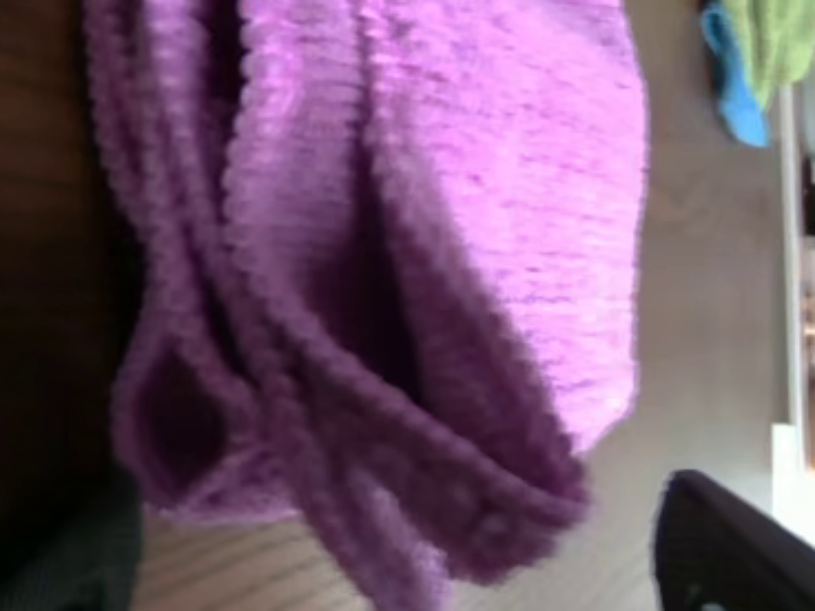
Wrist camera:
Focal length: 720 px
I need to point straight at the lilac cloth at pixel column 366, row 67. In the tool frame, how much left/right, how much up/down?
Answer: left 0.2 centimetres, then up 5.4 centimetres
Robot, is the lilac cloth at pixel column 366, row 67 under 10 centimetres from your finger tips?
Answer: yes
